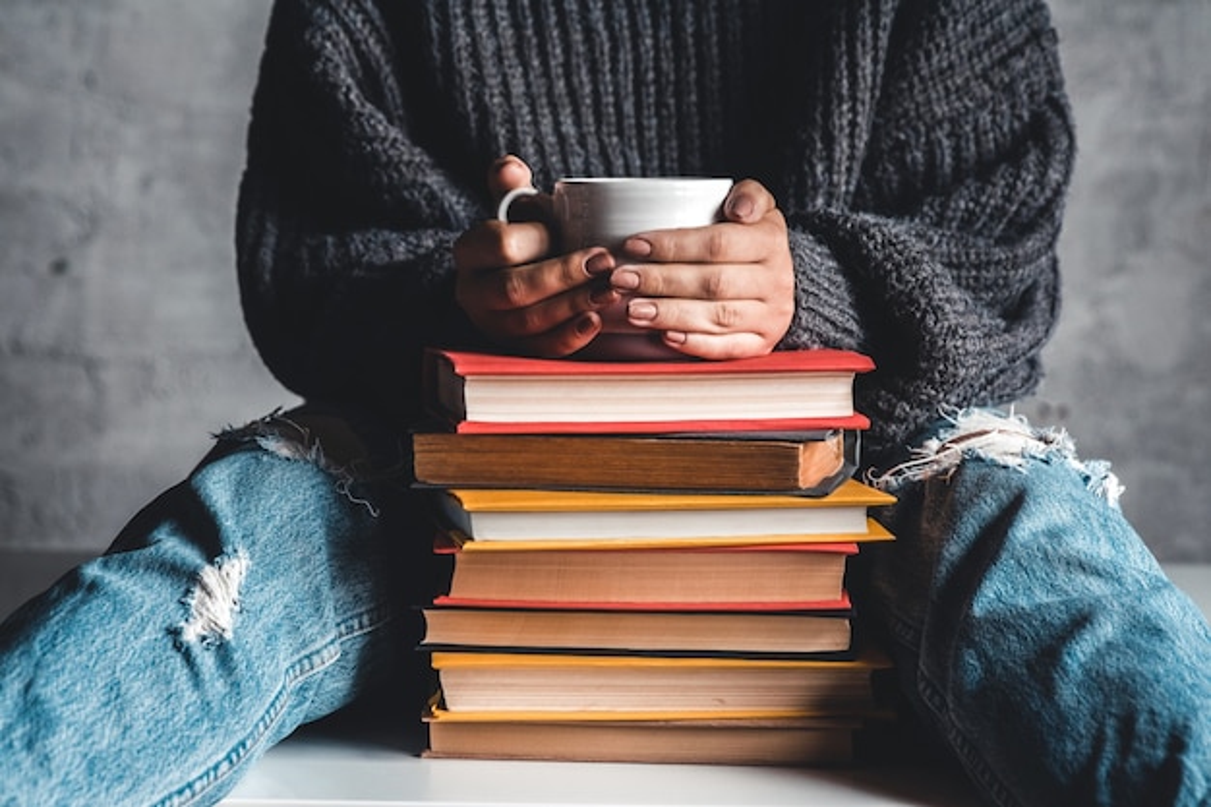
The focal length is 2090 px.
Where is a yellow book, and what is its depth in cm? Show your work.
Position in the image: (656, 684)
Edges: (440, 680), (881, 687)
Apparent span = sqrt((881 - 440)^2 + (687 - 680)^2) = 441 px
Real span: about 21.0 cm
Distance from the camera = focal length * real span / apparent span = 2090 * 21.0 / 441 = 99.5 cm
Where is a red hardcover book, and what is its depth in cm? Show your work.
Position in the image: (645, 391)
Edges: (428, 395), (850, 391)
Apparent span = sqrt((850 - 428)^2 + (395 - 391)^2) = 422 px
Real span: about 19.4 cm
Distance from the camera = focal length * real span / apparent span = 2090 * 19.4 / 422 = 96.1 cm
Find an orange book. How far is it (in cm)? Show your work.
Position in the image: (652, 515)
Edges: (440, 511), (892, 500)
Apparent span = sqrt((892 - 440)^2 + (511 - 500)^2) = 452 px
Real span: about 20.9 cm
Distance from the camera = focal length * real span / apparent span = 2090 * 20.9 / 452 = 96.6 cm
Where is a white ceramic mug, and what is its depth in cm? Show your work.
Position in the image: (620, 223)
Edges: (602, 357), (637, 177)
Apparent span = sqrt((637 - 602)^2 + (357 - 177)^2) = 183 px
Real span: about 8.6 cm
Distance from the camera = focal length * real span / apparent span = 2090 * 8.6 / 183 = 98.2 cm
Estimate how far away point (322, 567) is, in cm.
101.5
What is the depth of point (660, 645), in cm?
99.2
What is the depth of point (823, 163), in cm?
120.1
